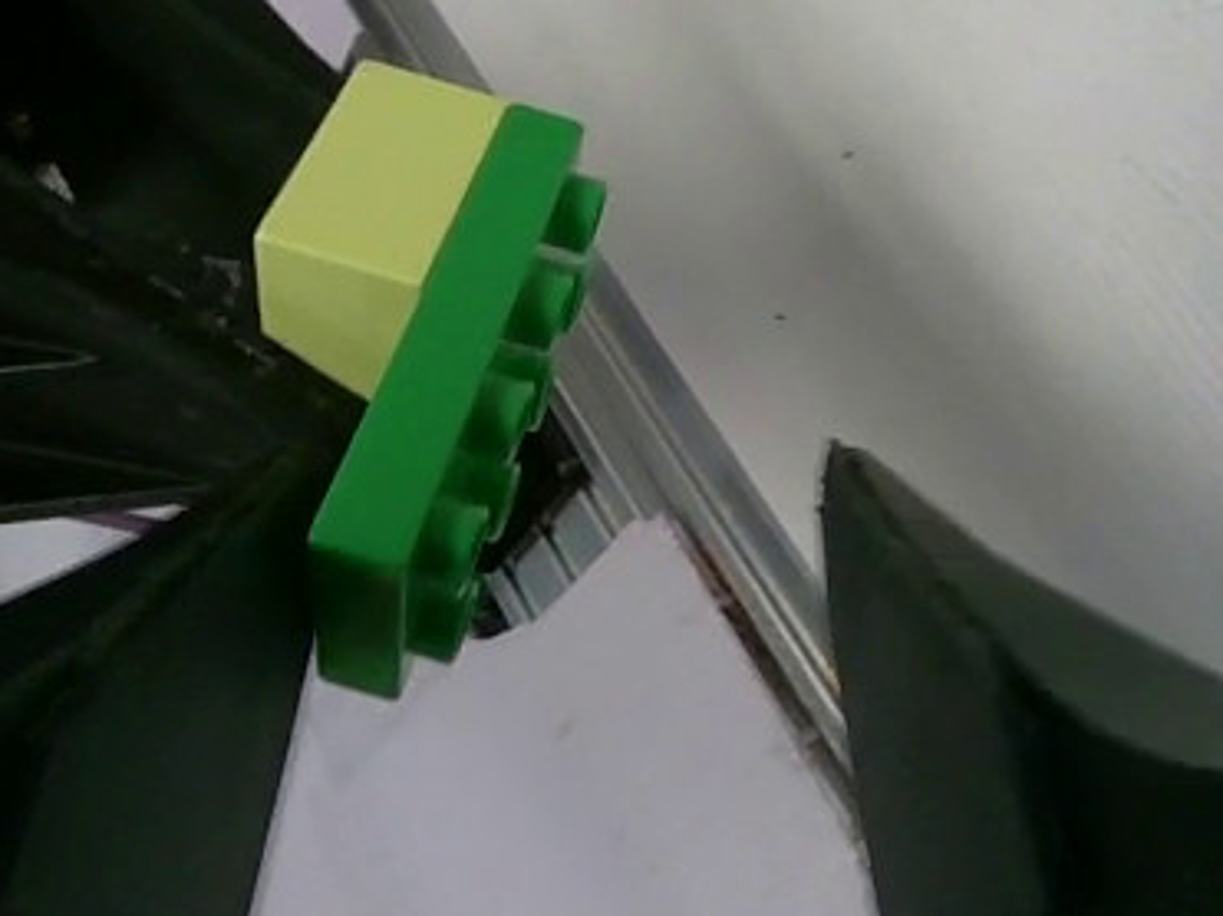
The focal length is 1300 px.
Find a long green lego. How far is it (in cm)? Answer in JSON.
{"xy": [420, 495], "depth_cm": 12.2}
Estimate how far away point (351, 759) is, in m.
0.589
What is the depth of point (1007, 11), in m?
0.333
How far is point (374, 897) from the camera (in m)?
0.585
